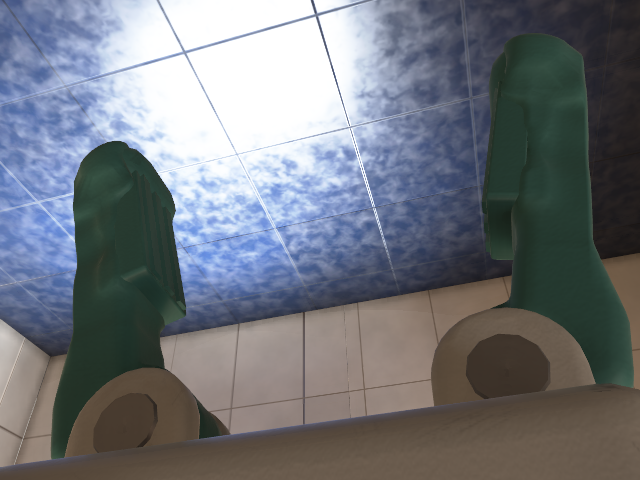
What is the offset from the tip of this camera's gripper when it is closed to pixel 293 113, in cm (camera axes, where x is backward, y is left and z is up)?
(-121.9, 6.4, 28.4)

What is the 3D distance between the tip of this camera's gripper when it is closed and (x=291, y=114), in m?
1.255

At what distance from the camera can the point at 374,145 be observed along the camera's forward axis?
141.9cm

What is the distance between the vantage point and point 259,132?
1.380 meters

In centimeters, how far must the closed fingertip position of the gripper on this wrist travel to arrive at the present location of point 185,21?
116.1

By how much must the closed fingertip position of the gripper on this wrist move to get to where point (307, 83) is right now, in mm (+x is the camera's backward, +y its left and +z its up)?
(-1157, 28, 339)

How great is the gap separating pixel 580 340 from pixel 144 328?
6.8 cm

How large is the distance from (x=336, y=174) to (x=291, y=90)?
287mm

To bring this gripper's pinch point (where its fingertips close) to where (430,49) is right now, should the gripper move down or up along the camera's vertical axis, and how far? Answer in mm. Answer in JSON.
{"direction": "up", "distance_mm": 398}

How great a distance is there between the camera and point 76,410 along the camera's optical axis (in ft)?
0.264

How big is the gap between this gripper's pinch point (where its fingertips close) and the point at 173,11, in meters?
1.157

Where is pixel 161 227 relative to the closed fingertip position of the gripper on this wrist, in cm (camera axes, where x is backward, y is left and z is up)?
(0.8, 3.2, -2.1)

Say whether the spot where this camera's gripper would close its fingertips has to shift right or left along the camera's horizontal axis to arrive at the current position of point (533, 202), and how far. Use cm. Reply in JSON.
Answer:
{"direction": "right", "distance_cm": 3.2}

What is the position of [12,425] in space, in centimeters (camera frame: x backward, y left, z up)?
(-193.8, 108.1, -65.2)

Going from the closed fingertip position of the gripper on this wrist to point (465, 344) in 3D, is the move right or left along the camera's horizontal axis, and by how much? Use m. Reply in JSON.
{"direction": "right", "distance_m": 0.019}

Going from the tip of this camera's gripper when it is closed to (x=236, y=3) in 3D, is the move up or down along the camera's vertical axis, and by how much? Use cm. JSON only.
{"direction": "up", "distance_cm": 46.2}

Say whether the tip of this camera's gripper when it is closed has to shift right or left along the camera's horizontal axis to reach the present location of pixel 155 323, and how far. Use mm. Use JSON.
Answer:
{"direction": "left", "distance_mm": 29}

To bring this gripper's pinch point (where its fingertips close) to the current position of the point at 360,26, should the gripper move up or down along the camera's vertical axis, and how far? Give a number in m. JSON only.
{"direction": "up", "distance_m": 0.432}

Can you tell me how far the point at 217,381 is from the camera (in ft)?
6.231
